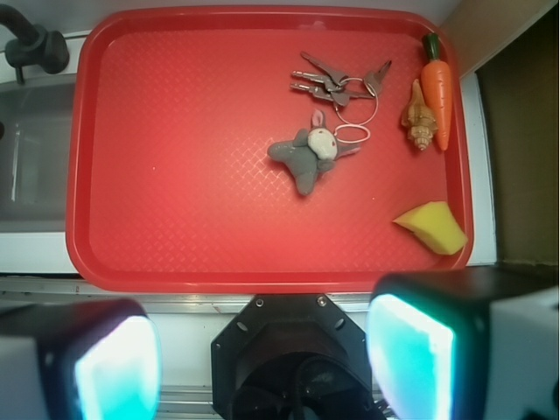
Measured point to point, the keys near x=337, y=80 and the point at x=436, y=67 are 4 inches apart.
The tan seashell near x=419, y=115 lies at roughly 11 inches from the camera.
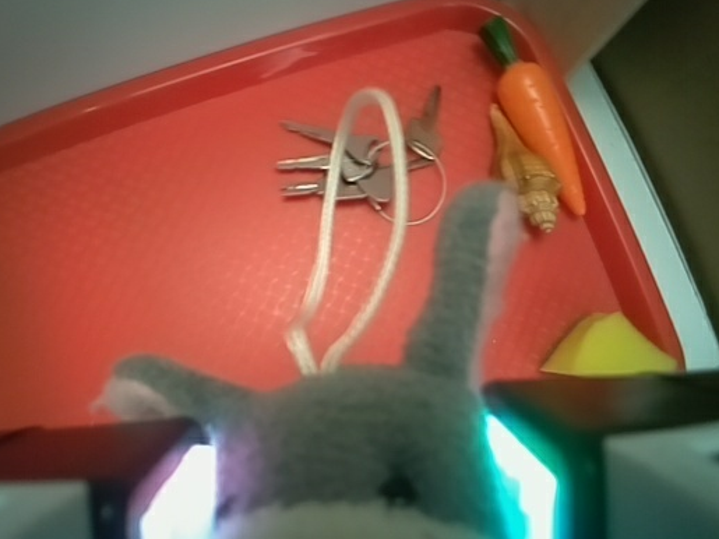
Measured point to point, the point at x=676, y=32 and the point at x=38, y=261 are 15 inches apart.
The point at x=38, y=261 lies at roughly 10 inches from the camera.
